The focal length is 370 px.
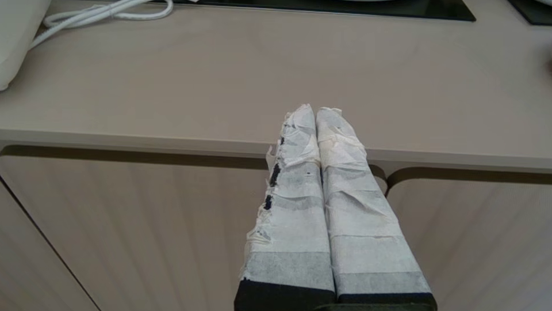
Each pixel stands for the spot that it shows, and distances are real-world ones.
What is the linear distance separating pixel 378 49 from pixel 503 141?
0.615 feet

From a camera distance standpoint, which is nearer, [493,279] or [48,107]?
[48,107]

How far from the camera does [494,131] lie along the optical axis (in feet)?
1.233

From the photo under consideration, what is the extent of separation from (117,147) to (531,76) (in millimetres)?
479

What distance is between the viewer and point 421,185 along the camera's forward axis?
0.383 m

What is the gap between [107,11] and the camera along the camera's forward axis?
0.492 meters

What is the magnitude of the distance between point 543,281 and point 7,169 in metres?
0.685

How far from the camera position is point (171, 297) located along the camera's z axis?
0.612 m

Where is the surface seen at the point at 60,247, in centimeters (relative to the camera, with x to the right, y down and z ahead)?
(-28.7, 12.2, 51.2)

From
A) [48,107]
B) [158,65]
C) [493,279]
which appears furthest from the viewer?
[493,279]

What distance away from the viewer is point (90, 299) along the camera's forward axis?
0.636 m

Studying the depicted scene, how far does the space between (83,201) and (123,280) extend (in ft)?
0.635

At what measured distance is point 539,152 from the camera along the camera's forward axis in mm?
357

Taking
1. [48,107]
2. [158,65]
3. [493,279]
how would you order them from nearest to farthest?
[48,107], [158,65], [493,279]

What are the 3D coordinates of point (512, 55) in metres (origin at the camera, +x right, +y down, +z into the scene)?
(0.307, -0.130, 0.475)

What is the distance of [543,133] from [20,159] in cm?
53.4

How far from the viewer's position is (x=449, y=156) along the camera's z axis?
1.169 ft

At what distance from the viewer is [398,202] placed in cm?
40.4

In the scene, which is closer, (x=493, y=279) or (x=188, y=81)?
(x=188, y=81)

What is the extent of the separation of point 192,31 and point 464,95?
13.34 inches

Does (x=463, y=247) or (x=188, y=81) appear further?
(x=463, y=247)

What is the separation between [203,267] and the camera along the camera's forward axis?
533 millimetres

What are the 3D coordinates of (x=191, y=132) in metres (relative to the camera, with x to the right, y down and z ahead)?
(-0.079, -0.022, 0.360)
